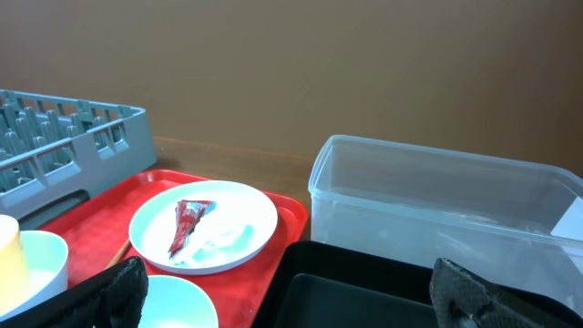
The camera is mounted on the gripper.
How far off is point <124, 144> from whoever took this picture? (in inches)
approx. 19.2 in
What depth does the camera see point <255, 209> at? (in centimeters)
approx. 42.0 cm
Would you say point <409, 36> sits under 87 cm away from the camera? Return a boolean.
true
